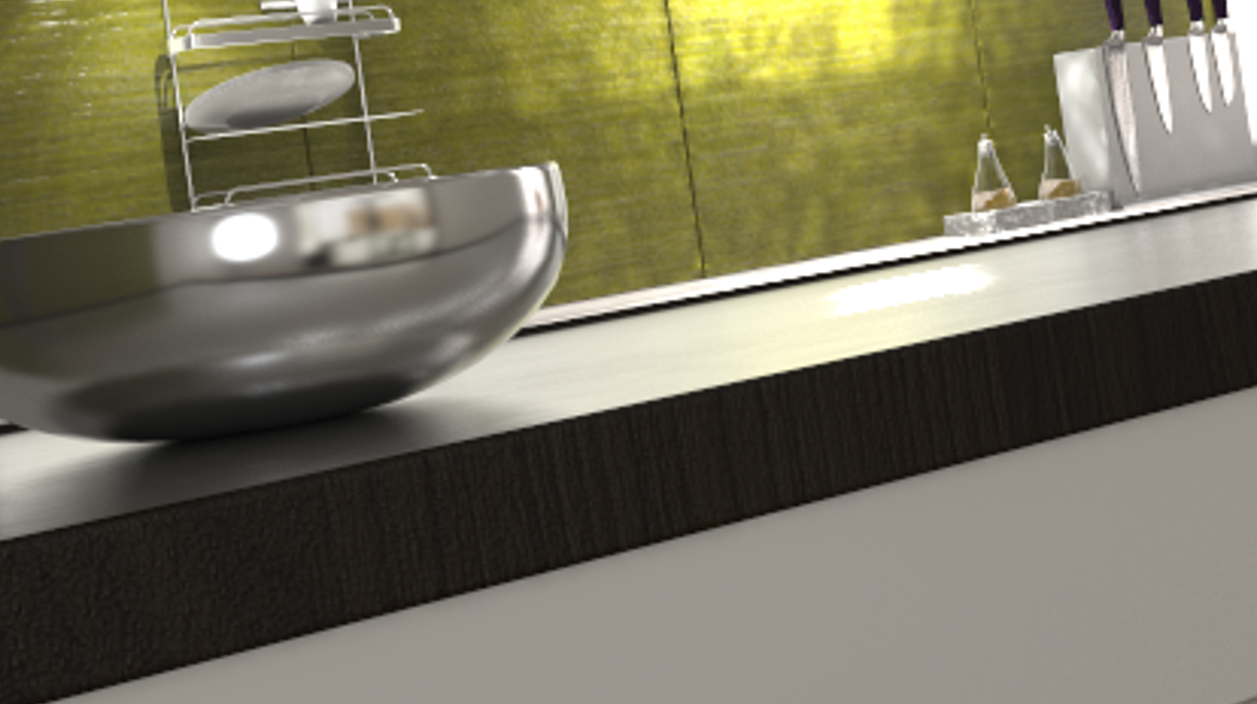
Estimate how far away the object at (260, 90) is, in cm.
286.8
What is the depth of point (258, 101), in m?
2.841
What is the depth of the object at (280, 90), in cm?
286.9
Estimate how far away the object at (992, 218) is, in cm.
352.7
